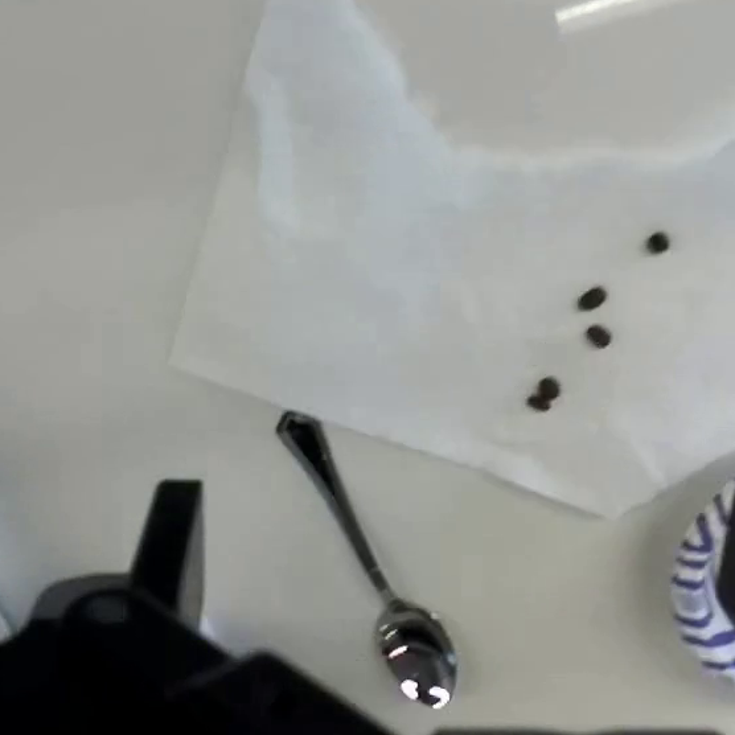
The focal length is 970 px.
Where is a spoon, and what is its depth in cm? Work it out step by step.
Pixel: (414, 644)
Endpoints: (288, 413), (446, 703)
Span in the image = √((446 - 288)² + (703 - 413)²) = 330 px
Real span ≈ 16.3 cm
Depth = focal length × real span / span in the image = 970 × 16.3 / 330 = 47.9 cm
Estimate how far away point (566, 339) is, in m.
0.402
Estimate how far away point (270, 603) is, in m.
0.488
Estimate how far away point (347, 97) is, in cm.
37.0
